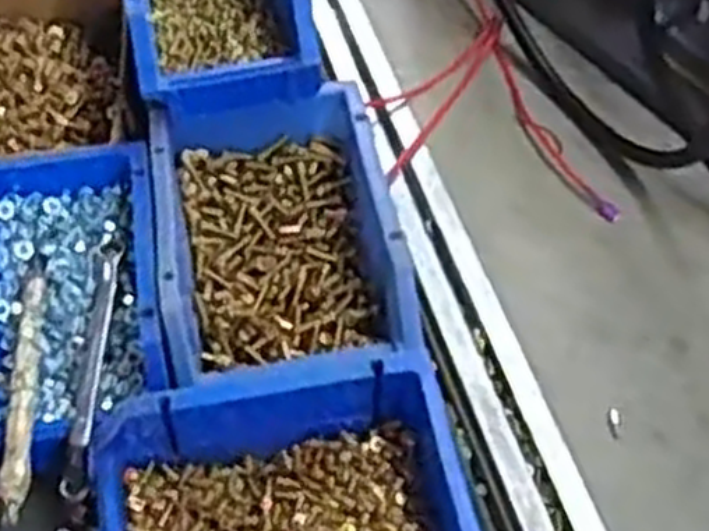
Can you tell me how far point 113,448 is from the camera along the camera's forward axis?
1.625ft

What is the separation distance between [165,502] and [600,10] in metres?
0.500

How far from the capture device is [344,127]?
0.619 metres

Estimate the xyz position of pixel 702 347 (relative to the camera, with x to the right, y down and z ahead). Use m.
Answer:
(0.192, 0.044, 0.626)

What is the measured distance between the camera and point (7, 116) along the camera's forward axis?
63.8cm

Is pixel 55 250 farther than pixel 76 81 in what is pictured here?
No

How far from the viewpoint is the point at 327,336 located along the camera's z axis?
55.6 centimetres

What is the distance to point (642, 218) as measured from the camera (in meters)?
0.675

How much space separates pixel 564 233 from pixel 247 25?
0.229 m

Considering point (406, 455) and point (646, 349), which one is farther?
point (646, 349)

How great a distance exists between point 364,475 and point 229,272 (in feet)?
0.444

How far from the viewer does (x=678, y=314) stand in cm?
63.7

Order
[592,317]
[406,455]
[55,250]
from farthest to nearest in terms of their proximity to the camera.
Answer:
[592,317], [55,250], [406,455]

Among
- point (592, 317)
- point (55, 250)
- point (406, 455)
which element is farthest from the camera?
point (592, 317)

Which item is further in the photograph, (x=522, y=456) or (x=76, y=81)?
(x=76, y=81)

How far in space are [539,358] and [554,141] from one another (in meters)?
0.168

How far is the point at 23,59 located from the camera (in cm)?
66.6

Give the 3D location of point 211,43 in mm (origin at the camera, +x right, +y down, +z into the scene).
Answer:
(-85, -132, 625)

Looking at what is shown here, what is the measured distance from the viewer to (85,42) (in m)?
0.692

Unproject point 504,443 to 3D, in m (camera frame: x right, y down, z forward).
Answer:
(0.076, 0.091, 0.576)

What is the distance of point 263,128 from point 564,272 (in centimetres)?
19.7

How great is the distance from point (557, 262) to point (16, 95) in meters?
0.347

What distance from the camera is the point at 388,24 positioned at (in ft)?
2.584
